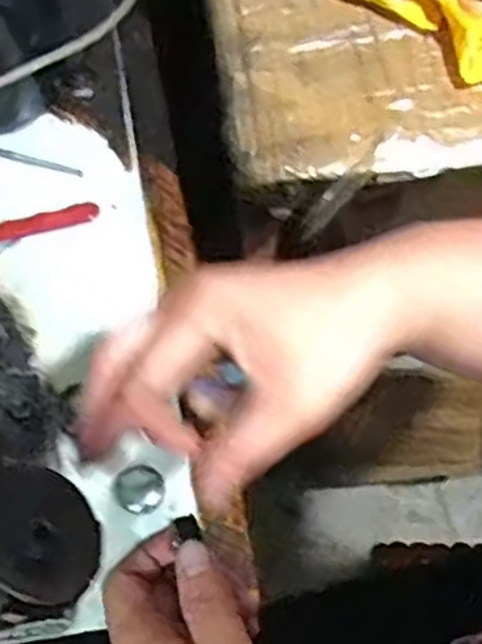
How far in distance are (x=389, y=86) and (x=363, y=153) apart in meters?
0.04

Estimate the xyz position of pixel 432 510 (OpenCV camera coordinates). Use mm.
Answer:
(258, 260, 1148)

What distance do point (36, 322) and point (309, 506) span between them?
0.74m

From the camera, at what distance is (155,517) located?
1.355 ft

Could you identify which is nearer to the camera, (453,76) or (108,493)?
(108,493)

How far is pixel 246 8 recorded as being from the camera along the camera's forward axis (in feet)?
1.64

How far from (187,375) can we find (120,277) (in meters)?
0.17

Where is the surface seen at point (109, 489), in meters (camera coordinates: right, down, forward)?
(-0.068, 0.087, 0.416)

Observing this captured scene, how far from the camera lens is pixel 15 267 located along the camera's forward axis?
18.50 inches

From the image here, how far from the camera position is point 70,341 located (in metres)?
0.45

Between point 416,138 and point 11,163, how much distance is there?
23.6 cm

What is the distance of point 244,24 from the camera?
1.630 feet

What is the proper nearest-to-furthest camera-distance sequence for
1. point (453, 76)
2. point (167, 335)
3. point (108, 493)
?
point (167, 335), point (108, 493), point (453, 76)

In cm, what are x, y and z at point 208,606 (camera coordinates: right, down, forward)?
(-1.3, 10.9, 30.7)

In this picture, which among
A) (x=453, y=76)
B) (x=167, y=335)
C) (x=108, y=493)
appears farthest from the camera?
(x=453, y=76)

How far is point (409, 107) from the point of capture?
0.48 m

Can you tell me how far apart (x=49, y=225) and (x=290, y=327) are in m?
0.21

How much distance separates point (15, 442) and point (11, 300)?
9.3cm

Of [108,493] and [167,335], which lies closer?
[167,335]

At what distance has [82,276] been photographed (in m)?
0.47

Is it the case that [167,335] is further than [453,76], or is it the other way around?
[453,76]

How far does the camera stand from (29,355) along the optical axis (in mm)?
444

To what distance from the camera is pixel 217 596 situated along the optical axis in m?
0.31
